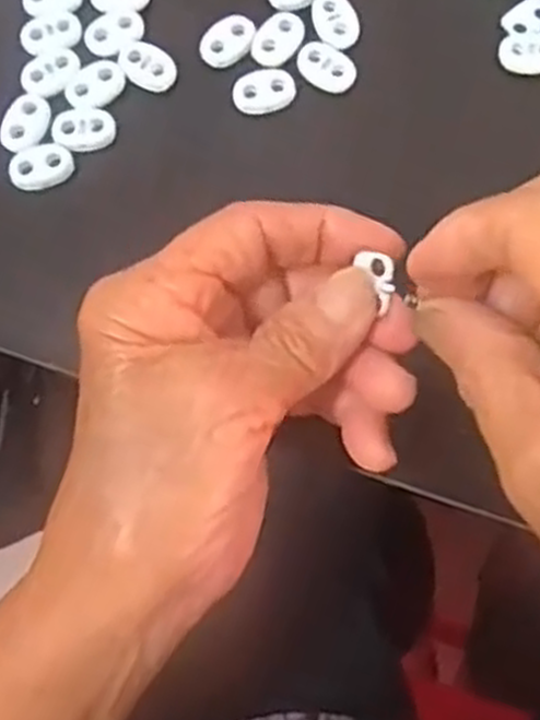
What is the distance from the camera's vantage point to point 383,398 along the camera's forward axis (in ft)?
0.802

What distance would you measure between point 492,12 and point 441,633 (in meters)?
0.607

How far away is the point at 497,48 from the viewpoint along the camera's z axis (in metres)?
0.313

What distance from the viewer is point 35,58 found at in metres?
0.319

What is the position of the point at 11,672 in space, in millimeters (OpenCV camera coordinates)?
(-65, 78, 227)

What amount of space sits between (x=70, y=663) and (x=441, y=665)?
2.071 ft

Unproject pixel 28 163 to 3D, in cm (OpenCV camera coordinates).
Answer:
(-8.5, -7.0, 31.0)

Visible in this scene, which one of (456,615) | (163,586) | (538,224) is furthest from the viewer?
(456,615)

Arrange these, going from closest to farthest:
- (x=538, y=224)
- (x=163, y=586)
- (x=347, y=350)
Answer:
(x=538, y=224), (x=163, y=586), (x=347, y=350)

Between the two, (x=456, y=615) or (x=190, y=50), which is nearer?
(x=190, y=50)

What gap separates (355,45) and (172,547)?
0.200 metres

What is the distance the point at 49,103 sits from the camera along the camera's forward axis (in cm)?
31.7

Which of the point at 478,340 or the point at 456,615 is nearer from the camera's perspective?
the point at 478,340

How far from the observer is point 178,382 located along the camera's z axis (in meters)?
0.217

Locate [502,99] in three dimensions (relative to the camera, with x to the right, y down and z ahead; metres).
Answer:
(0.085, -0.095, 0.311)

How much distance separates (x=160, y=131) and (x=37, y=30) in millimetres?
60

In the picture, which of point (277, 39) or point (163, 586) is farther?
point (277, 39)

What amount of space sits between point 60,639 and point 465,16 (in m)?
0.251

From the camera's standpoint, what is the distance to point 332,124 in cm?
31.6

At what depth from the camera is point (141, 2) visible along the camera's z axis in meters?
0.324

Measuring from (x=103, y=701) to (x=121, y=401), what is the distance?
0.272 ft

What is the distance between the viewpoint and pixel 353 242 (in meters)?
0.240

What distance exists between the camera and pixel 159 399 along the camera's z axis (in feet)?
0.710
